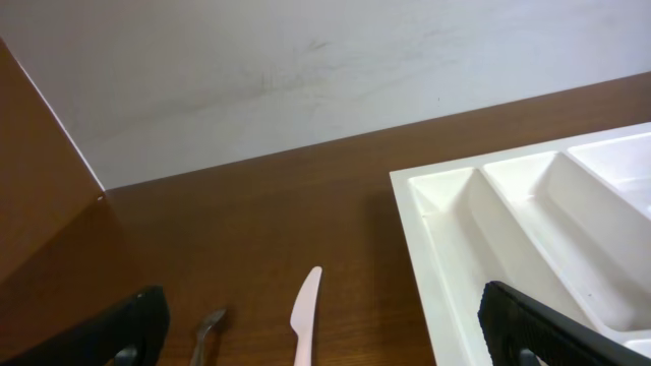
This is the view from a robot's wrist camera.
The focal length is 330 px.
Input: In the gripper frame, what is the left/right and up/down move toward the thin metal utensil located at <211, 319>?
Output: 10.9 cm left and 17.9 cm down to line up with the thin metal utensil located at <211, 319>.
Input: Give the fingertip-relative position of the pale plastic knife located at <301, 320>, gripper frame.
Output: Looks like 2.2 cm left, 16.4 cm down and 13.7 cm forward.
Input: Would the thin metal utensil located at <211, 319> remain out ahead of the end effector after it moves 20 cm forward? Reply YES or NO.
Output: NO
